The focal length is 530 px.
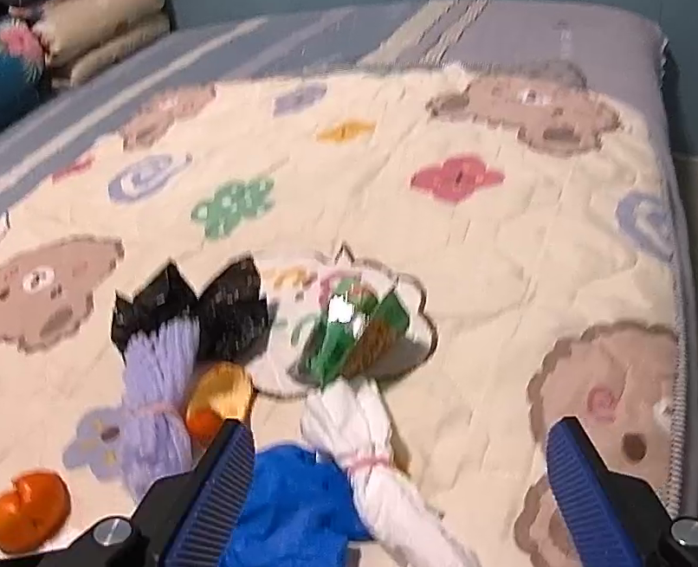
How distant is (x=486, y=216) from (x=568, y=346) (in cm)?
15.8

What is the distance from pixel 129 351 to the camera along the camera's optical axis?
1.170 feet

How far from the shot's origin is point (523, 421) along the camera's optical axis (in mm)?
276

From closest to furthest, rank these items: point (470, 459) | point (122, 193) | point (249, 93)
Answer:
point (470, 459) → point (122, 193) → point (249, 93)

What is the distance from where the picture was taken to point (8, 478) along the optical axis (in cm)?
31.7

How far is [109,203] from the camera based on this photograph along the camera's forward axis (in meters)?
0.624

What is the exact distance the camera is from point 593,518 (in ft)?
0.282

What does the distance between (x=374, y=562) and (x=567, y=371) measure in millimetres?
157

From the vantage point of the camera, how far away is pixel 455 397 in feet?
0.990

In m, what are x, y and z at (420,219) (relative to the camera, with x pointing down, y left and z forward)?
(-0.055, -0.061, 0.451)

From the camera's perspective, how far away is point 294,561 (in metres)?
0.225

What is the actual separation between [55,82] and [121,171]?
122.1 cm

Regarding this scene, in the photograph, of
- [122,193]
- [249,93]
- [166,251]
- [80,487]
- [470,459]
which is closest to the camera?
[470,459]

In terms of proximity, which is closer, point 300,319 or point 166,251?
point 300,319

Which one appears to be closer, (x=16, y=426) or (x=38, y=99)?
(x=16, y=426)

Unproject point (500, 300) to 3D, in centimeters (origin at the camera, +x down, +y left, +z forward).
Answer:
(1.2, -10.3, 35.3)

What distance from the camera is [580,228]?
0.395 metres

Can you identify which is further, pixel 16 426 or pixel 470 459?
pixel 16 426

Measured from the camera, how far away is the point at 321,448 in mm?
267

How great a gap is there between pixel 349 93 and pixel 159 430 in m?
0.539

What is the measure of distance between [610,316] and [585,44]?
847 mm

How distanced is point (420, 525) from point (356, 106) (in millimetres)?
558

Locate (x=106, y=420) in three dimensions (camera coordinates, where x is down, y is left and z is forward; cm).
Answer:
(9.9, 18.0, 35.2)
